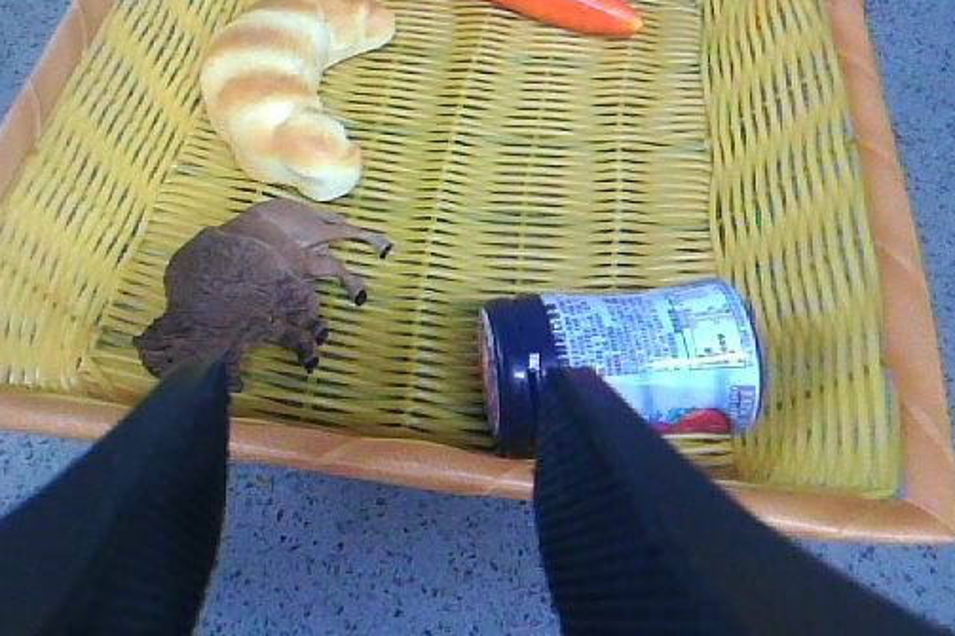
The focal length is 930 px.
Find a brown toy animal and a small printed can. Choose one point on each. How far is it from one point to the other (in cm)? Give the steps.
Brown toy animal: at (236, 281), depth ≈ 31.2 cm
Small printed can: at (676, 348), depth ≈ 27.9 cm
Offset in the image plane ≈ 13.8 cm
Depth offset = 31.2 − 27.9 = 3.3 cm
Total distance = √(offset in the image plane² + depth offset²) = √(13.8² + 3.3²) = 14.2 cm
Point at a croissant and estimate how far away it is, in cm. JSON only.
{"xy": [262, 65], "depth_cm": 36.6}
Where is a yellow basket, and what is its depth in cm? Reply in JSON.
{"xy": [718, 141], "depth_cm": 38.3}
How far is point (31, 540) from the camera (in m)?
0.074
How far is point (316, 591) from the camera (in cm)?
29.4
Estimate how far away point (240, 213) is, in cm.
34.0
